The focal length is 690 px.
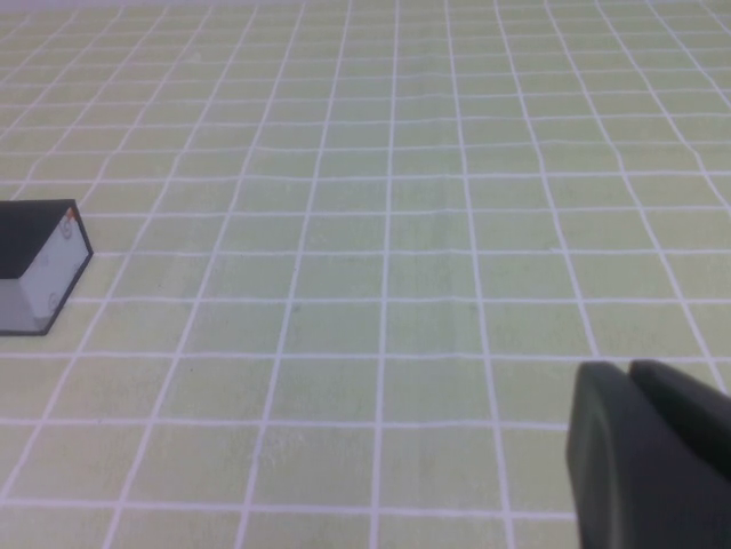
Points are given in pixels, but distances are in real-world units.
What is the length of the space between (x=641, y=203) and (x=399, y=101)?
0.645 ft

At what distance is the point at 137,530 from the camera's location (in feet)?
0.858

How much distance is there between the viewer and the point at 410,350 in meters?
0.321

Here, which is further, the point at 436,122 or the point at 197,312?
the point at 436,122

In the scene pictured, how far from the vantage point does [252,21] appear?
65.4cm

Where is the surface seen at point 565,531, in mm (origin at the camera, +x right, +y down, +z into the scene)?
(72, 87, 250)

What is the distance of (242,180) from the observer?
441mm

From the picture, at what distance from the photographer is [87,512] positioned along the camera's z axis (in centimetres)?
26.8

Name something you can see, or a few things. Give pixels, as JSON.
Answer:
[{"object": "glasses case", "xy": [40, 264]}]

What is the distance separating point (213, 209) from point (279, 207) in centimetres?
4.0

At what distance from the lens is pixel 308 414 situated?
29.7 cm

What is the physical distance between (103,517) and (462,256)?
0.697ft

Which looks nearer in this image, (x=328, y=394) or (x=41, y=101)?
(x=328, y=394)

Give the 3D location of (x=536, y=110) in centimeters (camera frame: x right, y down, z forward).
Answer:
(12.2, -12.6, 49.0)

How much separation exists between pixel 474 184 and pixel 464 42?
0.217 metres

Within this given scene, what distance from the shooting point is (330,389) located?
0.307 meters

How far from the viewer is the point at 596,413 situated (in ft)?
0.343
